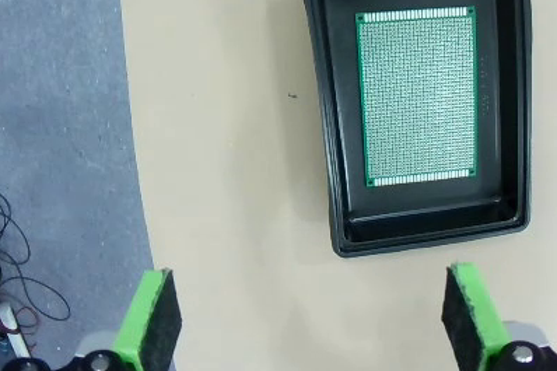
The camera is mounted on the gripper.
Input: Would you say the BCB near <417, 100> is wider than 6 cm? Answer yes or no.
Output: yes
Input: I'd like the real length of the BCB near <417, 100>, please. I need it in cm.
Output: about 11.8 cm
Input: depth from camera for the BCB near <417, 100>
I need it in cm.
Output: about 33.0 cm
